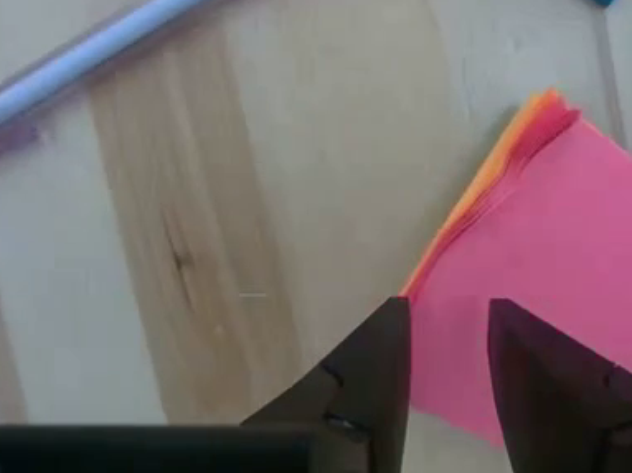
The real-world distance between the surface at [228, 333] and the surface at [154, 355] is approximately 2.1 centimetres.
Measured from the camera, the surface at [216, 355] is 14.9 centimetres away.
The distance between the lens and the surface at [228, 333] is 14.8 centimetres.
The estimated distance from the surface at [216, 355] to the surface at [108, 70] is 7.9 centimetres.
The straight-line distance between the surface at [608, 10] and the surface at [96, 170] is 13.8 centimetres.
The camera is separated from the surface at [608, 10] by 12.5 centimetres.
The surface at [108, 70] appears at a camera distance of 14.5 centimetres.
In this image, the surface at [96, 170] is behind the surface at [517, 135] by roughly 2.0 centimetres.
